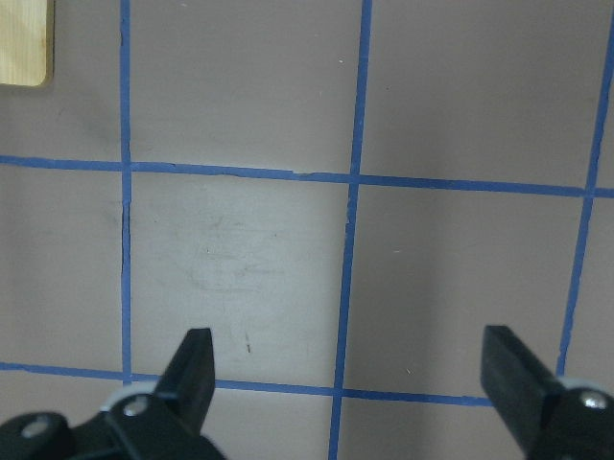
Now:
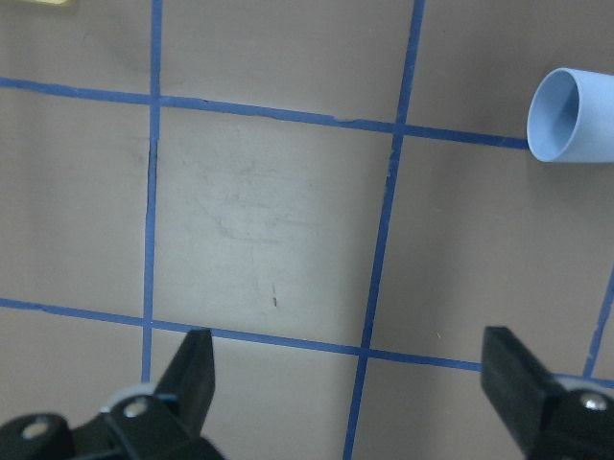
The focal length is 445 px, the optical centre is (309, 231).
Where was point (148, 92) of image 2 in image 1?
[119, 159]
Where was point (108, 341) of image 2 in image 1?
[90, 397]
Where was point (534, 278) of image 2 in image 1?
[494, 310]
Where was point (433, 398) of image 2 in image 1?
[409, 434]
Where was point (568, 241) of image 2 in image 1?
[522, 274]
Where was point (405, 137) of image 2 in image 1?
[360, 186]
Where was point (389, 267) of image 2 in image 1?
[356, 309]
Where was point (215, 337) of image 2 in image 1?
hidden
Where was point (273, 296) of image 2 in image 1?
[247, 343]
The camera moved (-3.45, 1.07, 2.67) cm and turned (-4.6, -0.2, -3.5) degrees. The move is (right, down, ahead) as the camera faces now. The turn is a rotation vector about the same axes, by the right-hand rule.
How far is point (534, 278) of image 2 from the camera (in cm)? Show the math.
In image 1: (494, 310)
Lens distortion: small
Corrected for the turn = (494, 310) rotated by (4.6, 0.2, 3.5) degrees = (490, 285)
Disparity in x = 490 - 534 = -44 px
Pixels from centre = 490 - 309 = 181 px
Depth = (focal length * move right - pixels from centre * move ahead) / disparity = (445 * (-3.45) - 181 * 2.67) / (-44) = (-1535.25 - 483.27) / (-44) = -2018.52 / (-44) = 45.9 cm
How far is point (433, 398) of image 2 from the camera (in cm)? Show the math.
In image 1: (409, 434)
Lens distortion: small
Corrected for the turn = (409, 434) rotated by (4.6, 0.2, 3.5) degrees = (396, 398)
Disparity in x = 396 - 433 = -37 px
Pixels from centre = 396 - 309 = 87 px
Depth = (focal length * move right - pixels from centre * move ahead) / disparity = (445 * (-3.45) - 87 * 2.67) / (-37) = (-1535.25 - 232.29) / (-37) = -1767.54 / (-37) = 47.8 cm
